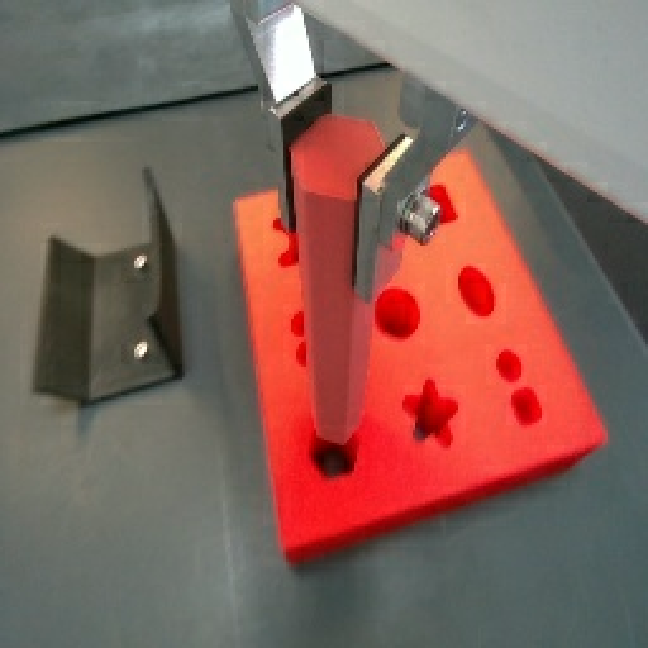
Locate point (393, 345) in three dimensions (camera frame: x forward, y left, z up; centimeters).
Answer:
(29.8, -5.8, -1.2)

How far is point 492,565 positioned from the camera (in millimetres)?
282

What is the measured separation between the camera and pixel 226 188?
432mm

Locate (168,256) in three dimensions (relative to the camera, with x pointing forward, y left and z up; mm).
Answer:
(353, 133, 45)

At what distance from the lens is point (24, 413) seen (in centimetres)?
32.6

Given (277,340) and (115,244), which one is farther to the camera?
(115,244)

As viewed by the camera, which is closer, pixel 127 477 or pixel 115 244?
pixel 127 477

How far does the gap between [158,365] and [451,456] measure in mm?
242

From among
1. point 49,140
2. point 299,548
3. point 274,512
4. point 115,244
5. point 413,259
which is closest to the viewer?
point 299,548

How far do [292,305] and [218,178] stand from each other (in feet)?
0.623

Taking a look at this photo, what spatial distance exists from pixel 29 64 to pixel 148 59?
13.0cm

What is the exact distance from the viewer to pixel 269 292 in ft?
1.036

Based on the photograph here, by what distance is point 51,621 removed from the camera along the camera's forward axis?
26.6 cm

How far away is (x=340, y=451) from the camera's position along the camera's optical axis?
1.002 feet

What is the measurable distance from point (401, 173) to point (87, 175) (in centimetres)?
44.4

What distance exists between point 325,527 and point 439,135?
7.90 inches

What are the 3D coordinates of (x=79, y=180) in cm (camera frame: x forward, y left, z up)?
(43.4, 26.3, 11.9)

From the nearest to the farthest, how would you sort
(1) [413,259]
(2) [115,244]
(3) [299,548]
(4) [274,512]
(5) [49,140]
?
1. (3) [299,548]
2. (4) [274,512]
3. (1) [413,259]
4. (2) [115,244]
5. (5) [49,140]

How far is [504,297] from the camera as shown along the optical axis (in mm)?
315

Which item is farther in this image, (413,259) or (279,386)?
(413,259)

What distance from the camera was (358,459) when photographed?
0.263 m

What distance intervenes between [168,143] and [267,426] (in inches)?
12.46

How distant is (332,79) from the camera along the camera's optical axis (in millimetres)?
511
